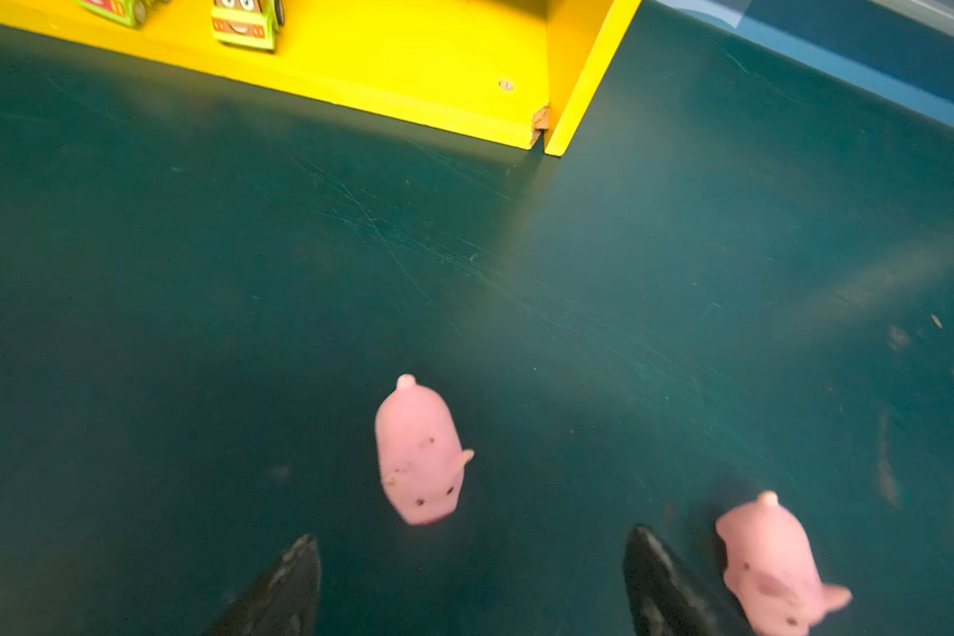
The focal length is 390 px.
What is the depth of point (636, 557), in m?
0.08
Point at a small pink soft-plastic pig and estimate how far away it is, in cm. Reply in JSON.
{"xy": [773, 581], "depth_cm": 14.5}
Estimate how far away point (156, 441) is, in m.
0.14
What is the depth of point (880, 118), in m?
0.36
